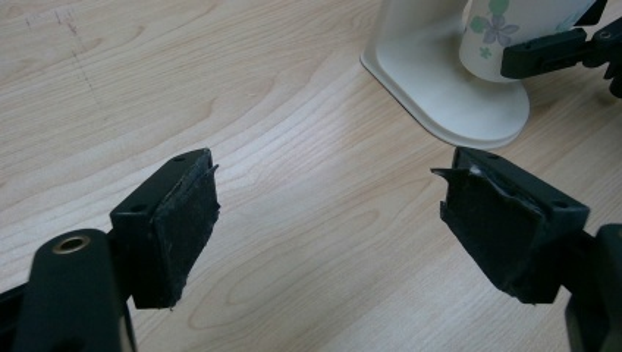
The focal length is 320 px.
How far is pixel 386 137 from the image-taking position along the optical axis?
236 mm

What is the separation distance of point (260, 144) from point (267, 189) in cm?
3.5

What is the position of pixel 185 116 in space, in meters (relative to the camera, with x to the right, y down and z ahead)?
(-0.089, -0.042, 0.224)

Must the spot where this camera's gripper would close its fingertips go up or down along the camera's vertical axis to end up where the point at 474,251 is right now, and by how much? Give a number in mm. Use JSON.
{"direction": "down", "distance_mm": 27}

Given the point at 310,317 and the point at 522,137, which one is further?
the point at 522,137

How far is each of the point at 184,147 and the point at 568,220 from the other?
0.20 meters

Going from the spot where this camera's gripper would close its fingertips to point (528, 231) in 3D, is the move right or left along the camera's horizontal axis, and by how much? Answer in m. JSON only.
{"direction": "right", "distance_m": 0.046}

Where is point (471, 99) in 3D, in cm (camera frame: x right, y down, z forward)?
(12.6, -6.1, 24.9)

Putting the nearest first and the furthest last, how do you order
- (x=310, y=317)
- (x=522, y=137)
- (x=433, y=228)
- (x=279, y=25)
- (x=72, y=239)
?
(x=72, y=239), (x=310, y=317), (x=433, y=228), (x=522, y=137), (x=279, y=25)

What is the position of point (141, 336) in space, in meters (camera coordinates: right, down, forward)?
(-0.086, 0.081, 0.160)

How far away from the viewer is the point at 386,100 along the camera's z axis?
0.830ft

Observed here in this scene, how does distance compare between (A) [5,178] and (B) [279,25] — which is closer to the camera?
(A) [5,178]

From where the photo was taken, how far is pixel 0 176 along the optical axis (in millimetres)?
189

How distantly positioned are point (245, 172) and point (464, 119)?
166 millimetres

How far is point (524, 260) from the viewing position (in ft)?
0.24

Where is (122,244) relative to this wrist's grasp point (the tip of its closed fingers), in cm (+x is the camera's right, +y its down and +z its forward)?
(-4.7, 2.0, -3.7)

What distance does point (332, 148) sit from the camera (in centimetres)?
22.6

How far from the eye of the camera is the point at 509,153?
24.1 cm

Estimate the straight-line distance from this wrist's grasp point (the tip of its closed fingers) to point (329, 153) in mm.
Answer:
117

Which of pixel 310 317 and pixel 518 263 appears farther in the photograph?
pixel 310 317

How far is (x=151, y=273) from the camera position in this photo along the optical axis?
2.90 inches

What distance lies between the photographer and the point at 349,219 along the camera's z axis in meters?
0.20

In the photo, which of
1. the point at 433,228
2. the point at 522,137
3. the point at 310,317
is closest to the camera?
the point at 310,317

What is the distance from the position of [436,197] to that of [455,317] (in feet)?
0.25

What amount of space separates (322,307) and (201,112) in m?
0.15

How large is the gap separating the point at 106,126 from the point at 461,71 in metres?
0.27

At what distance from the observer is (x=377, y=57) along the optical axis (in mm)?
253
